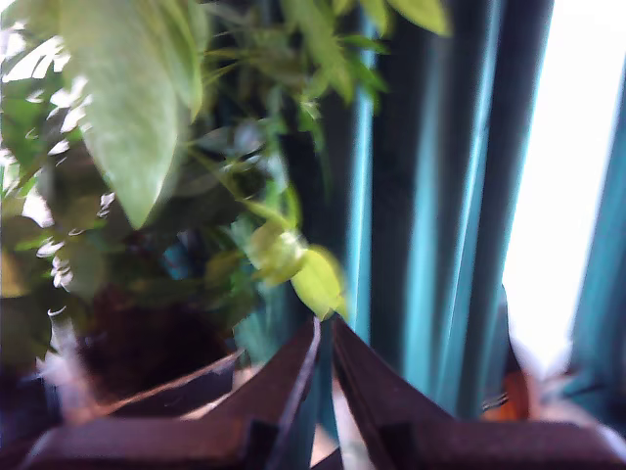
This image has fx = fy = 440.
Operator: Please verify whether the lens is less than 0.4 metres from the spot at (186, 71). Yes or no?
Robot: Yes
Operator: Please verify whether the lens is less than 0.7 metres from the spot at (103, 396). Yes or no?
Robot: Yes
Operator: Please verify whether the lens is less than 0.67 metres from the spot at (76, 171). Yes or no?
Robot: Yes
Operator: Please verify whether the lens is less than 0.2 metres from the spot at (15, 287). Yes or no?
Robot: No
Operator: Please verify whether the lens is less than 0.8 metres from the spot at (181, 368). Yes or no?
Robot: Yes
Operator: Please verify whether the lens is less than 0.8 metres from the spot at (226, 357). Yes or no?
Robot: Yes
